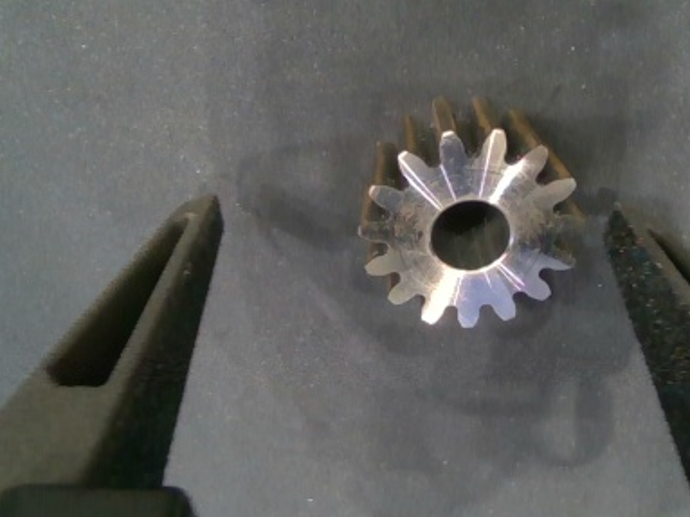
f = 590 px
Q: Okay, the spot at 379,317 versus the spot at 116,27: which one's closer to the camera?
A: Looks like the spot at 116,27.
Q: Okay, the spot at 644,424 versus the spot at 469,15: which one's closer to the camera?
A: Looks like the spot at 469,15.
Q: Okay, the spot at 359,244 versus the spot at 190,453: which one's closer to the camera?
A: Looks like the spot at 359,244.
